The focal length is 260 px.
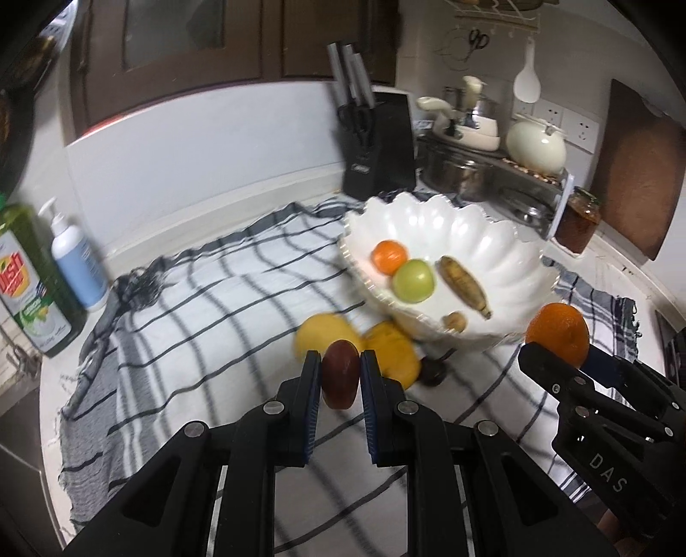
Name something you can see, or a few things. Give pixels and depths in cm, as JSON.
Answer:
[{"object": "checked cloth", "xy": [193, 309], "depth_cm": 29.2}]

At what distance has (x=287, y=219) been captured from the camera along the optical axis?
44.9 centimetres

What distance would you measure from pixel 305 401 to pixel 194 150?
0.430 metres

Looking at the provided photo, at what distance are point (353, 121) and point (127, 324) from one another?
0.490 meters

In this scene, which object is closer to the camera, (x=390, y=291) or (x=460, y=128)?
(x=390, y=291)

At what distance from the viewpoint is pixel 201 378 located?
22.6 cm

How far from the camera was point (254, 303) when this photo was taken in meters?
0.304

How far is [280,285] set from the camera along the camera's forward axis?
0.328 metres

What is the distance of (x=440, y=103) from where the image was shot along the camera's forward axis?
0.390 metres

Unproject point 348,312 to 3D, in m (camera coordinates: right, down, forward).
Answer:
(0.009, 0.024, 0.296)

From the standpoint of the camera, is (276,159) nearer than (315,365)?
No

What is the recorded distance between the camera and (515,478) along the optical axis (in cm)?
4.3

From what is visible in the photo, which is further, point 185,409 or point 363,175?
point 363,175

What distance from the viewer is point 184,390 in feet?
0.691

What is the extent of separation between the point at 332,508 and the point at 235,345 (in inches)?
7.26

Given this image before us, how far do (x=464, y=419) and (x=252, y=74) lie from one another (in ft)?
2.037

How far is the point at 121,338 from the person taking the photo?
22.7 cm

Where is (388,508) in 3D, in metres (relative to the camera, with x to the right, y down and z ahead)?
(0.037, 0.164, 0.147)
